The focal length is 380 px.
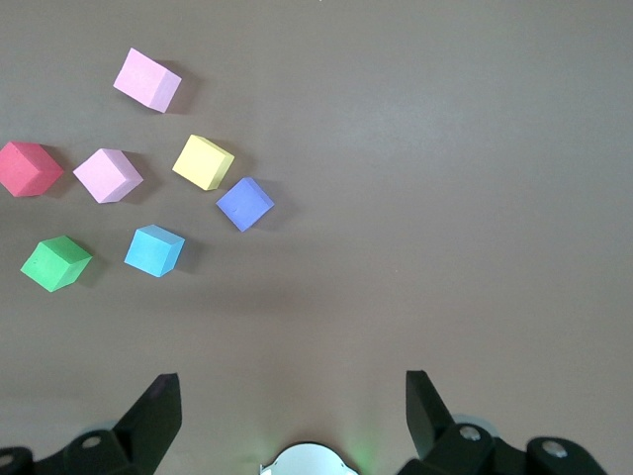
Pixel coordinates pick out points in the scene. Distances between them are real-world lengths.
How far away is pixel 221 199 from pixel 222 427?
1.450ft

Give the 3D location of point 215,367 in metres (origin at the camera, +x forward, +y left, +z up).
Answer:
(0.700, 0.190, -0.236)

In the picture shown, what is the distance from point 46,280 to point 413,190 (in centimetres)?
61.6

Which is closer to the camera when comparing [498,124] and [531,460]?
[531,460]

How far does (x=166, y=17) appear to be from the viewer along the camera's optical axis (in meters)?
0.60

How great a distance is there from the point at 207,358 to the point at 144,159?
36.7cm

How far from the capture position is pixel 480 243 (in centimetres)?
64.6

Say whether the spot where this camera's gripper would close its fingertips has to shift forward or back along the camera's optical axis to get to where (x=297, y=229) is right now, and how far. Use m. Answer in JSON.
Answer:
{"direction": "forward", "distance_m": 0.488}

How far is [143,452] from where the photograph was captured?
0.12m

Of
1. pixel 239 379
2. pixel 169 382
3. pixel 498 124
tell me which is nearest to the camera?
pixel 169 382

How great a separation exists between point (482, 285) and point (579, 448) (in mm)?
603

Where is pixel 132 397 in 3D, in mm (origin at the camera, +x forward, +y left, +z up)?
(716, 352, -299)

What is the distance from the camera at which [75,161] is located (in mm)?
643

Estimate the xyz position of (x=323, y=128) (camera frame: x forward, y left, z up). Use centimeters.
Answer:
(62.1, -0.8, 18.0)

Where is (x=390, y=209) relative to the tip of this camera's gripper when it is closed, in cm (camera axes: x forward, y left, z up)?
(47.7, -13.0, 10.9)

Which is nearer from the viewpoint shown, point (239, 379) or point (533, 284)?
point (533, 284)

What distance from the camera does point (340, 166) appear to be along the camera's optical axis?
631 millimetres

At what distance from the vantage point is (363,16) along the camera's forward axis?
0.59m

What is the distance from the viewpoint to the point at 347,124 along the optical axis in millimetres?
619

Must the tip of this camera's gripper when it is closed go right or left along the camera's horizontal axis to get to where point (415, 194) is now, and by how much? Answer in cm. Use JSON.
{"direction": "right", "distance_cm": 17.2}

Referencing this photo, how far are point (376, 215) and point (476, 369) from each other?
1.101 feet

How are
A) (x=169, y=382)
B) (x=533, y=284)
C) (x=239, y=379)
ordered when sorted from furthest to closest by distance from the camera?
(x=239, y=379)
(x=533, y=284)
(x=169, y=382)

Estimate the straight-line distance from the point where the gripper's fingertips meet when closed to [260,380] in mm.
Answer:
582

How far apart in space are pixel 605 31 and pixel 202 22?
625 mm

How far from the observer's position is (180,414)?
0.15m

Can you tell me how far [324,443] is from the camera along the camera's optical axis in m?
0.72

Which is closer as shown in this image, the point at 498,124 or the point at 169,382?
the point at 169,382
